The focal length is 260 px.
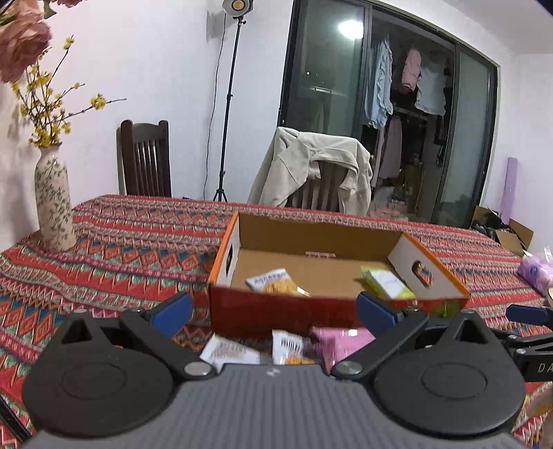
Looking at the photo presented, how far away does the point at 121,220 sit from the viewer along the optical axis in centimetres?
52.1

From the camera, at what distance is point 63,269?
0.308 metres

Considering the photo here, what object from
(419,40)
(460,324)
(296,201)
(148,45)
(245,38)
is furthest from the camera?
(419,40)

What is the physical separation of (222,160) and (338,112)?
1050mm

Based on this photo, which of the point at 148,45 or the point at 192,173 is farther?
the point at 192,173

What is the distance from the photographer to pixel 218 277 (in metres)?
0.272

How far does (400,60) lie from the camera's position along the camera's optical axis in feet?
7.158

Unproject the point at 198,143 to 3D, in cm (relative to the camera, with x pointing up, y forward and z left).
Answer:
(57.5, 159.1, 50.0)

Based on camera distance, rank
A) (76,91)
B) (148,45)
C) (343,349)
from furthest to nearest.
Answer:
(148,45) → (76,91) → (343,349)

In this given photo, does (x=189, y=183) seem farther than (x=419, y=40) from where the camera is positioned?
No

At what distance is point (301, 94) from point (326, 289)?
192.4 cm

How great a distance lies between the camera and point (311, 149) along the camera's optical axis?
1195 mm

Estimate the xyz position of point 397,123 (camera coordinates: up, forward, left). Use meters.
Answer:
(1.447, 3.020, -1.674)

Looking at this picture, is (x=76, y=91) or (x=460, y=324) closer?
(x=460, y=324)

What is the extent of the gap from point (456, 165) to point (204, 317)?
2.797 metres

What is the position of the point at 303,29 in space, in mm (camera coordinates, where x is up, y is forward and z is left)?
(1636, 1627, -235)

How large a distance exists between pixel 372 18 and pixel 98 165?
7.684 feet

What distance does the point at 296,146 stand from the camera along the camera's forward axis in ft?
3.918

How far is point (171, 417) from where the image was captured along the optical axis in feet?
0.130

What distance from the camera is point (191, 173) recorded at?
5.103ft

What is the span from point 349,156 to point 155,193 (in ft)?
3.022

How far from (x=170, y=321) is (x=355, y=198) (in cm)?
126.6

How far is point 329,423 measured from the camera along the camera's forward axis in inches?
1.61
